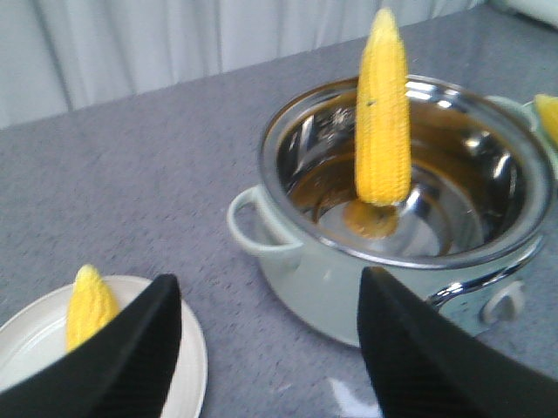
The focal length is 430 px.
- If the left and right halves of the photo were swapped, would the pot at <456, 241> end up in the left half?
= yes
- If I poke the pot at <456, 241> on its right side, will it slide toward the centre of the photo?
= yes
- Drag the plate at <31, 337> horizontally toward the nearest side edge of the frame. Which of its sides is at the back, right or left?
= right
